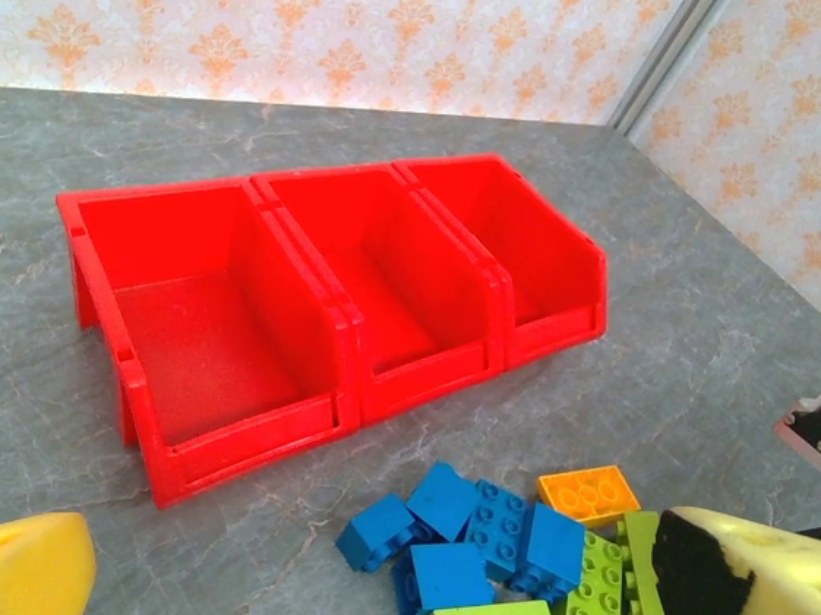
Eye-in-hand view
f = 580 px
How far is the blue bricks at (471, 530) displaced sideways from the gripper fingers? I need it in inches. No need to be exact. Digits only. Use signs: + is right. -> 2
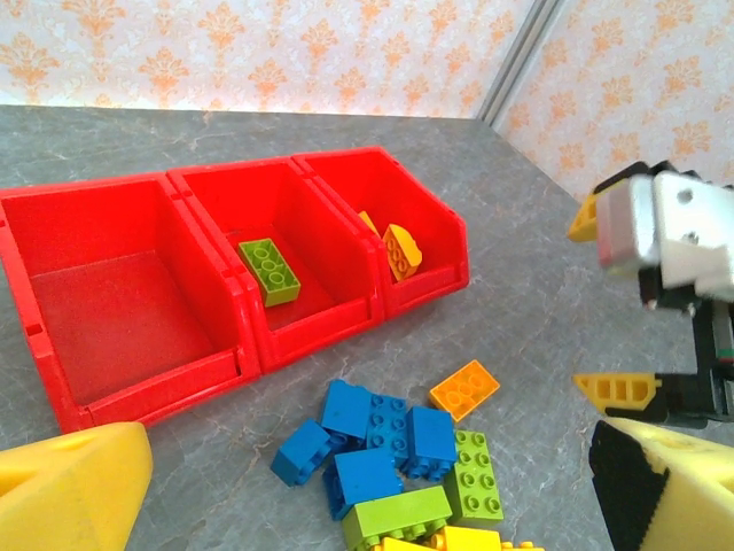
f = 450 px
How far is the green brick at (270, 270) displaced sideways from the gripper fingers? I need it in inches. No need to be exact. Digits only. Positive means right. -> -3
